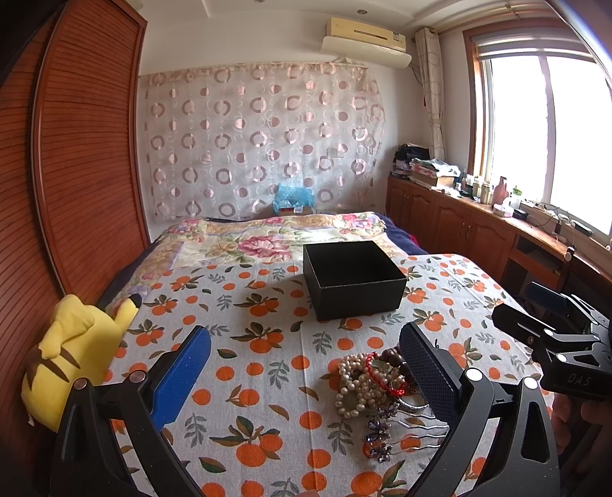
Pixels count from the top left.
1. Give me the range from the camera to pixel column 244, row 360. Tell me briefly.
Around 9.8in.
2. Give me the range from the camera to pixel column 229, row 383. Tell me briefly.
Around 8.6in.
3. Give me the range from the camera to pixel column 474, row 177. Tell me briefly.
Around 58.6in.
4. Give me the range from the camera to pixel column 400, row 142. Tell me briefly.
Around 81.5in.
